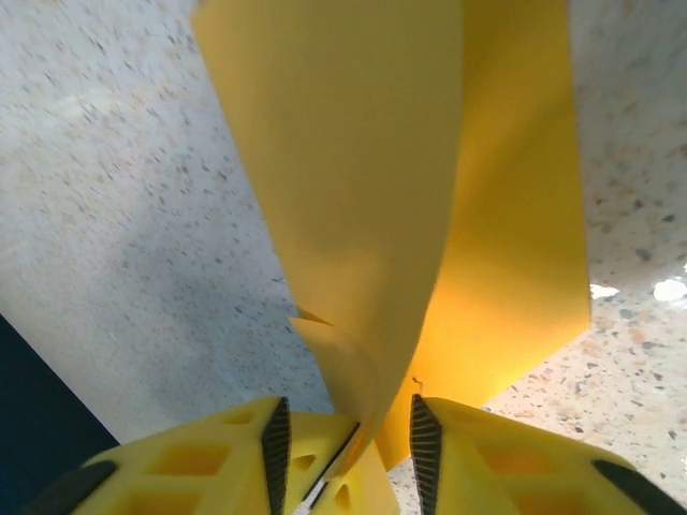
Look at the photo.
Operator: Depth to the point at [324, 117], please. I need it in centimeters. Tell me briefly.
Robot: Looking through the camera, the point at [324, 117] is about 11.0 centimeters away.
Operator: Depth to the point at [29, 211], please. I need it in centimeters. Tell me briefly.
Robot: Looking through the camera, the point at [29, 211] is about 28.3 centimeters away.
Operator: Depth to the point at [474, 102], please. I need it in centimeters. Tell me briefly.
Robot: Looking through the camera, the point at [474, 102] is about 8.7 centimeters away.
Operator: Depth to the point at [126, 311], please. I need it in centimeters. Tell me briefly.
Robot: Looking through the camera, the point at [126, 311] is about 27.9 centimeters away.
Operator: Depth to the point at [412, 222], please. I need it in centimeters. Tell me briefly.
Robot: Looking through the camera, the point at [412, 222] is about 11.1 centimeters away.
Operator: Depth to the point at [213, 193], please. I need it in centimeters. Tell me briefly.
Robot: Looking through the camera, the point at [213, 193] is about 15.7 centimeters away.
